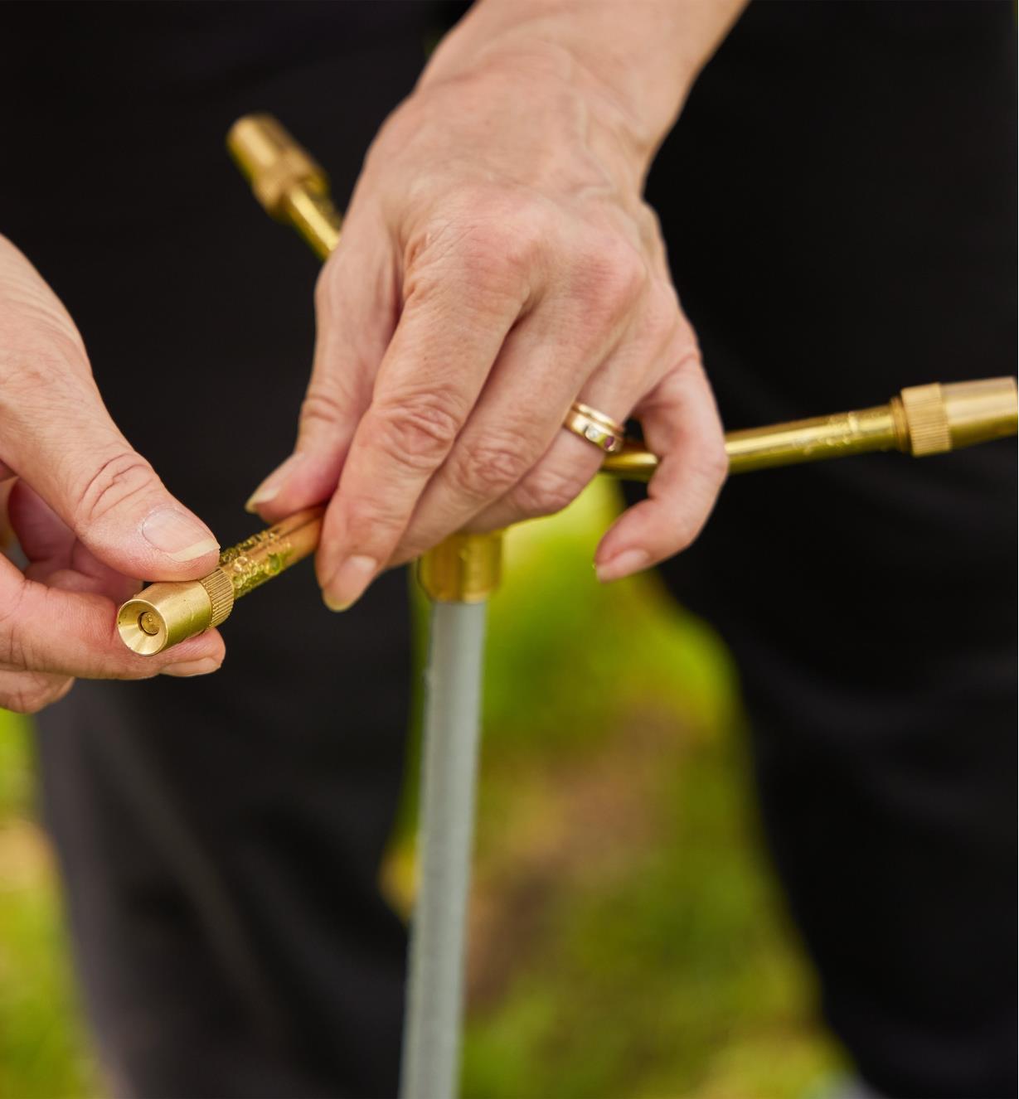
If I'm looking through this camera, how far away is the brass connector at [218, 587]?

Approx. 57 cm.

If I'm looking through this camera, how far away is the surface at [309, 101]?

Approx. 85 cm.

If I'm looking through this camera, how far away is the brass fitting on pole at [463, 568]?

Approx. 65 cm.

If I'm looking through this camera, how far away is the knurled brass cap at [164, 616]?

Approx. 55 cm.

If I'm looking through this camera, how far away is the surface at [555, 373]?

Approx. 61 cm.

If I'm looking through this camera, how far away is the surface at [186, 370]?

Approx. 87 cm.

